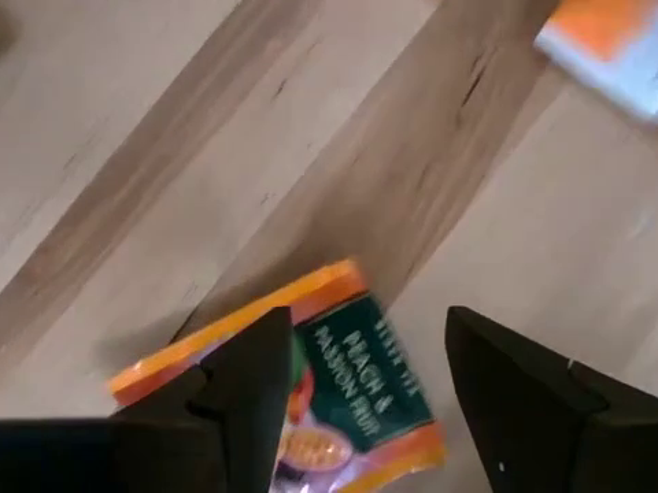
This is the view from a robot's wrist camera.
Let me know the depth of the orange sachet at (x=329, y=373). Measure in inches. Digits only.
4.8
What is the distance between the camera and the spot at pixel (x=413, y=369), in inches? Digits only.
5.3
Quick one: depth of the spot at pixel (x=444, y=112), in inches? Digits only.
5.1
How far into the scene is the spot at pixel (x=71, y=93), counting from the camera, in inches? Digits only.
4.8
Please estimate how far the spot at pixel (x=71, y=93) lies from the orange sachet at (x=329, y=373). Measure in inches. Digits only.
4.1
